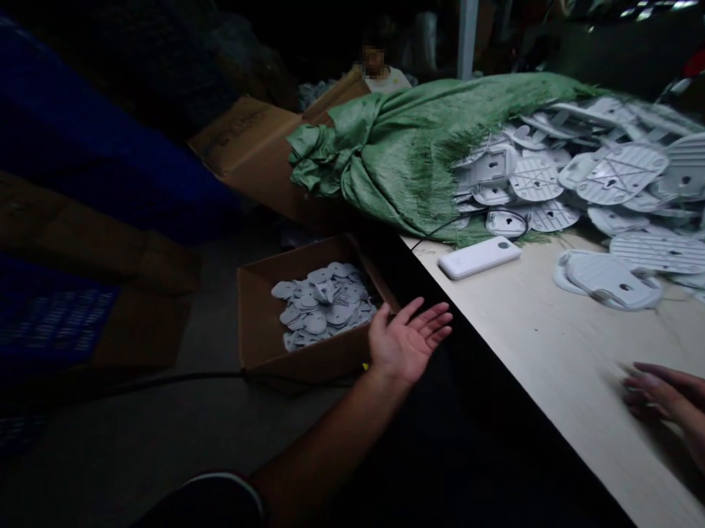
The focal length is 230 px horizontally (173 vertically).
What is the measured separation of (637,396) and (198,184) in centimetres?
218.8

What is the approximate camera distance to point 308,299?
1.218 m

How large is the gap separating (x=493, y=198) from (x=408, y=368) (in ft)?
1.444

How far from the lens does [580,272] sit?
13.16 inches

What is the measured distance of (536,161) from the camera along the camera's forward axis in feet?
1.316

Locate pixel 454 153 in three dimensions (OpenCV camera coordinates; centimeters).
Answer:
(19.8, -28.5, 42.7)

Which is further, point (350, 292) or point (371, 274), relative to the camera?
point (350, 292)

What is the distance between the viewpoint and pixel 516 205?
0.437 m

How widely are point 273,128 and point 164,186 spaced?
4.138ft

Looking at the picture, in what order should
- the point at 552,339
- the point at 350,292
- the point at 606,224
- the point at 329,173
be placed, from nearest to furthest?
the point at 552,339 < the point at 606,224 < the point at 329,173 < the point at 350,292

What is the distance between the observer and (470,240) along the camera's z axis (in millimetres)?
452

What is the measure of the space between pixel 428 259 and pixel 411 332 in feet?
0.678

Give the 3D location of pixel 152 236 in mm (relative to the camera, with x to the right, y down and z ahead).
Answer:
(-1145, -215, 1599)

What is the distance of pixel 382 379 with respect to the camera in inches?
11.06

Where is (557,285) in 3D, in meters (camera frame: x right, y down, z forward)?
(0.354, 0.051, 0.348)

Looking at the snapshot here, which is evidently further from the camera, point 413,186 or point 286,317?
point 286,317

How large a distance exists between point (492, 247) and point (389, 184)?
0.271 meters

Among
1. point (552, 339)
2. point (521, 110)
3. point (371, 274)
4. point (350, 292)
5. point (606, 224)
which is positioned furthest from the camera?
point (350, 292)

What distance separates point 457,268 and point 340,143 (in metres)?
0.493

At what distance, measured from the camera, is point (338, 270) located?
4.141ft

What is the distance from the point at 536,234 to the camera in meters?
0.424

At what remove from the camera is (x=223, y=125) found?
37.67 inches

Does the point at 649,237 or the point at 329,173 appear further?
the point at 329,173
